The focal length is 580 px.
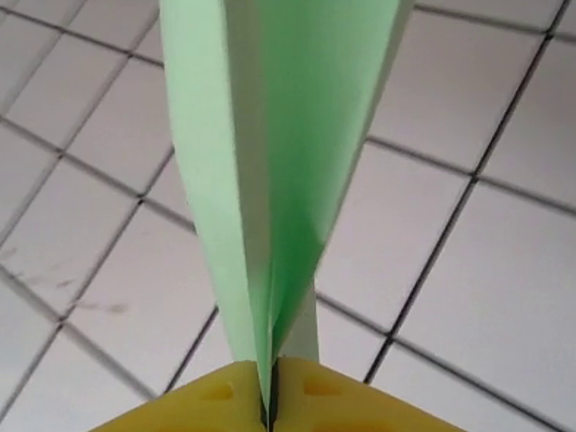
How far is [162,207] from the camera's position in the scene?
39.7 cm

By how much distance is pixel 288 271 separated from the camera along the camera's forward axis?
0.284 ft

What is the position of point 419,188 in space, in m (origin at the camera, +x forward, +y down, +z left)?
(0.334, -0.016, -0.074)

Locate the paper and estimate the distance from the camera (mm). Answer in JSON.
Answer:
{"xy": [288, 71], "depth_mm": 78}

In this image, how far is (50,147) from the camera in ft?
1.52

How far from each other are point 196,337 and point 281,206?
0.925 ft

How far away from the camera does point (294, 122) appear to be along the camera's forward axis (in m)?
0.08

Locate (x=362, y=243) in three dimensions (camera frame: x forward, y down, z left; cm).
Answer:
(33.5, 1.5, -4.2)

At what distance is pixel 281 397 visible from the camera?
7.8 cm

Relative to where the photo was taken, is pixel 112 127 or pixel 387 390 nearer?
pixel 387 390

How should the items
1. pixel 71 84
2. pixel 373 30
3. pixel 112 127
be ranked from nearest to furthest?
1. pixel 373 30
2. pixel 112 127
3. pixel 71 84

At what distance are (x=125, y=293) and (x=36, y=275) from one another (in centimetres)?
8.4

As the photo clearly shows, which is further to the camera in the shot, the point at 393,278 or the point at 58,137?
the point at 58,137

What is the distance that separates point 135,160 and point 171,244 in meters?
0.08

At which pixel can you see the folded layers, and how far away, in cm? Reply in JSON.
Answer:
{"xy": [269, 387], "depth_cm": 7.9}

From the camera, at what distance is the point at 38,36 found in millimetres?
530

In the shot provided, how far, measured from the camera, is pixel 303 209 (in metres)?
0.08

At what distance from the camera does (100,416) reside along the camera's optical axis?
13.94 inches

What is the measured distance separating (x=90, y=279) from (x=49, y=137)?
0.471ft
